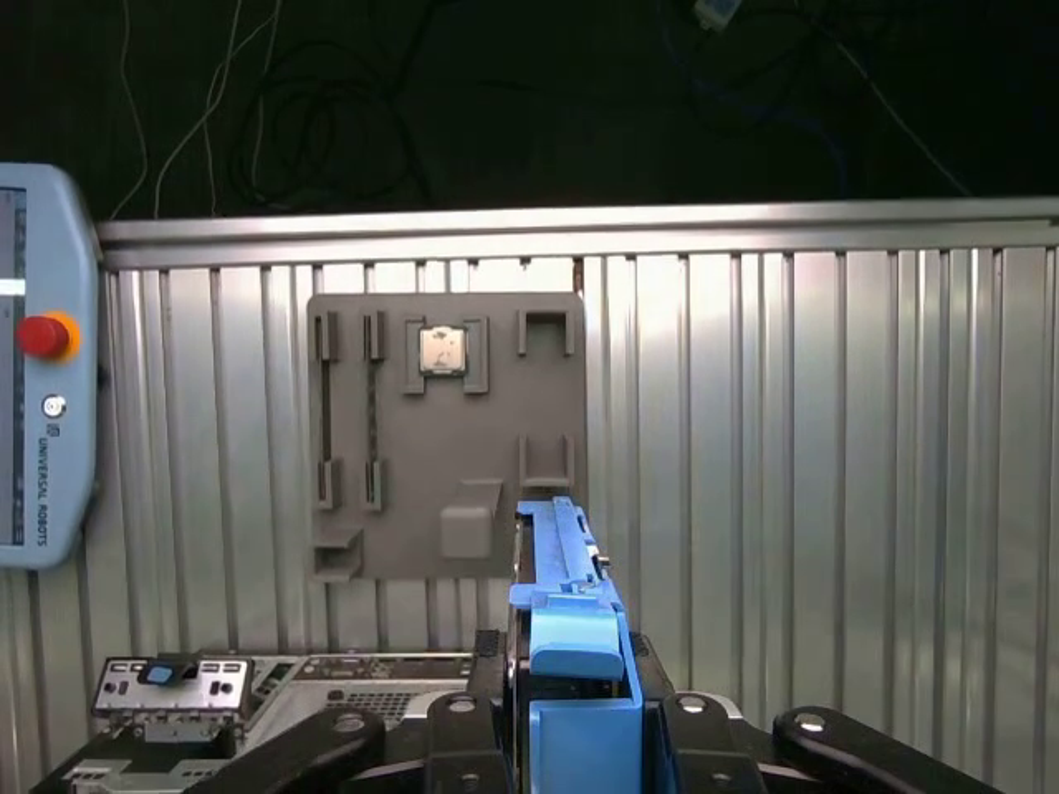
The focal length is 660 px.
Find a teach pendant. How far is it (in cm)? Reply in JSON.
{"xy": [42, 416], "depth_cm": 47.2}
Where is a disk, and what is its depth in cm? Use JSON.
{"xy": [563, 583], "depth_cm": 14.7}
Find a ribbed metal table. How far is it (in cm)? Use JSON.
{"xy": [828, 465], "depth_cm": 50.6}
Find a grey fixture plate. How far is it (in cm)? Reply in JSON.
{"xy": [444, 434], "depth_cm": 49.4}
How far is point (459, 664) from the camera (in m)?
0.488
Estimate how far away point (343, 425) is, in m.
0.494
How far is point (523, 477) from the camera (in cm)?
46.7
